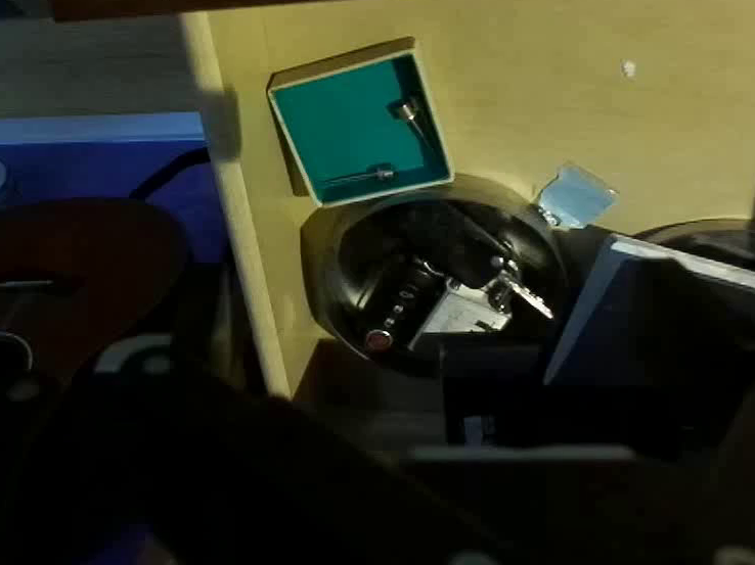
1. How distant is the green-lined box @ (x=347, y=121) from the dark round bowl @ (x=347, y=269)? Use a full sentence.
The Euclidean distance from the dark round bowl to the green-lined box measures 9.4 cm.
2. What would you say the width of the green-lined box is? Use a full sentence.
The width of the green-lined box is 7.4 cm.
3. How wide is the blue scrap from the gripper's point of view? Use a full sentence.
The estimated width of the blue scrap is 3.3 cm.
